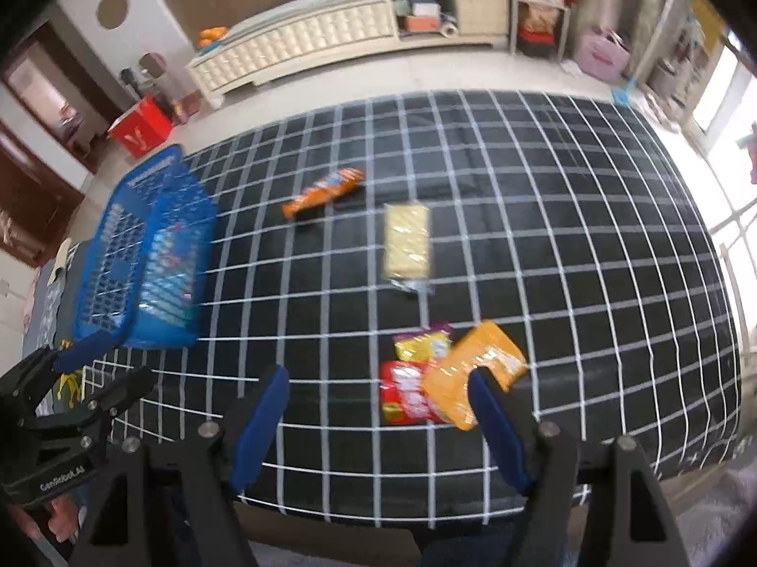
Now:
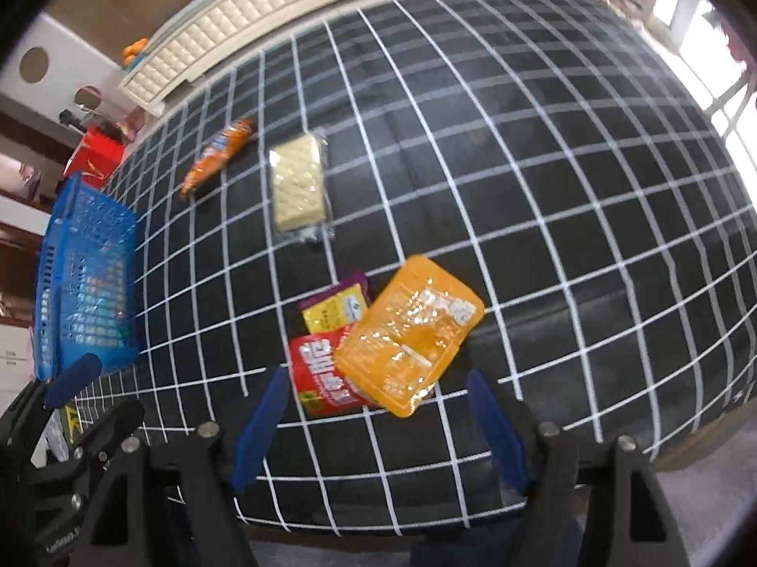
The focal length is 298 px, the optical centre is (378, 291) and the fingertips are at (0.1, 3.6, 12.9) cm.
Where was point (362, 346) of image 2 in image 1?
[442, 376]
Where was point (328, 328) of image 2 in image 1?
[418, 359]
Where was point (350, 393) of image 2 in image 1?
[427, 409]
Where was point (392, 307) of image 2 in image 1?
[466, 352]
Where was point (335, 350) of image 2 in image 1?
[422, 375]
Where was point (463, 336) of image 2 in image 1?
[510, 381]
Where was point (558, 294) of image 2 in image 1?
[574, 364]
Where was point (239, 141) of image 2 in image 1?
[350, 184]
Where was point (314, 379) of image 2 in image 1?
[400, 394]
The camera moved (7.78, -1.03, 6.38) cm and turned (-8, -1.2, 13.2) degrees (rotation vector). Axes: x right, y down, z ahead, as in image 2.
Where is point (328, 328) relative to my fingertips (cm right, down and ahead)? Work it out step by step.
Same point in image 1: (418, 359)
Lens distortion: small
Without the rotation = (418, 359) rotated by (8, 1.2, -13.2) degrees = (433, 305)
Shift in x = 433 - 328 = 105 px
Pixels from centre = 433 - 378 = 55 px
Depth = (focal length * move right - pixels from centre * move ahead) / shift = (298 * 7.78 - 55 * 6.38) / 105 = (2318.44 - 350.9) / 105 = 1967.54 / 105 = 18.7 cm
Right of the camera = (x - centre x) * depth / focal length = (328 - 378) * 18.7 / 298 = -3.1 cm
Down from the camera = (y - centre y) * depth / focal length = (328 - 291) * 18.7 / 298 = 2.3 cm
Offset = (right, down, depth) - fingertips = (-3.1, 2.3, 18.7) - (0.1, 3.6, 12.9) = (-3.2, -1.3, 5.8) cm
Is that point where the fingertips would close? no
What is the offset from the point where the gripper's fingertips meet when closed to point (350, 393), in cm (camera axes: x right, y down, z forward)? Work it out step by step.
Same point in image 1: (427, 409)
Lens distortion: too large to triangulate
Depth ~ 17.1 cm
Right of the camera ~ -1.7 cm
Down from the camera ~ 6.1 cm
Offset = (right, down, depth) - fingertips = (-1.7, 6.1, 17.1) - (0.1, 3.6, 12.9) = (-1.8, 2.5, 4.2) cm
Is that point where the fingertips would close? no
